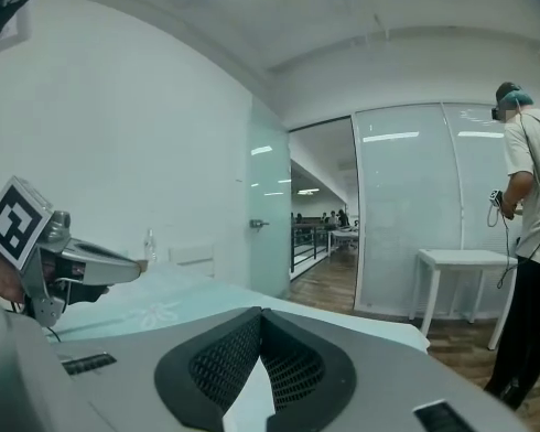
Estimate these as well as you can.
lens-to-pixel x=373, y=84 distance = 1.489 m
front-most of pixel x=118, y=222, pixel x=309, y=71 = Pixel x=118, y=222
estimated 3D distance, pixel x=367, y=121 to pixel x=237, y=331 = 2.204 m
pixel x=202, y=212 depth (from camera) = 1.117 m
